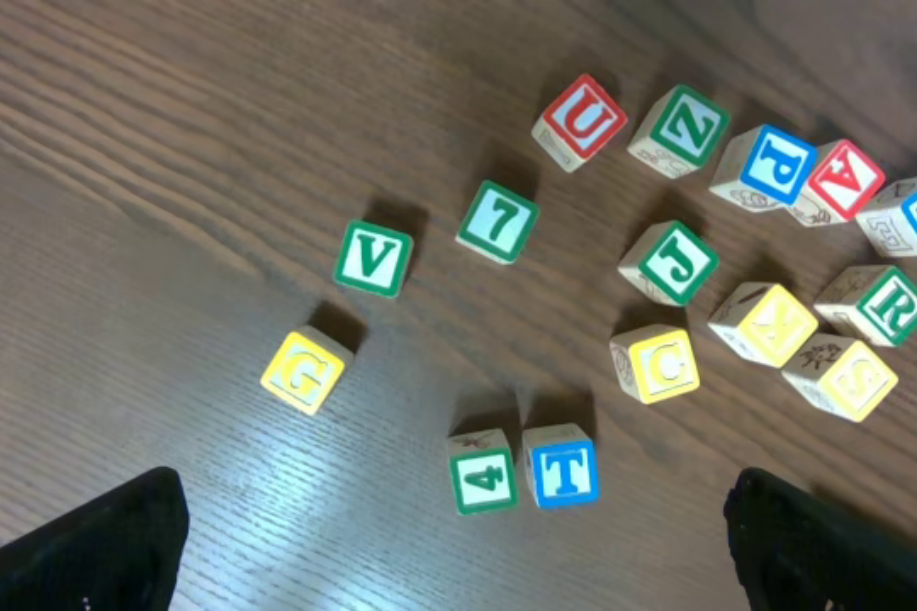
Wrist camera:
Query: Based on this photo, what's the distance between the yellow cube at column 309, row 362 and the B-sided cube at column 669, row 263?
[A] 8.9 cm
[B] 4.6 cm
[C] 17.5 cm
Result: C
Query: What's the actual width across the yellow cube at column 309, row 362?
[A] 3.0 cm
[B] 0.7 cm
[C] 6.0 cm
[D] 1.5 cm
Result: A
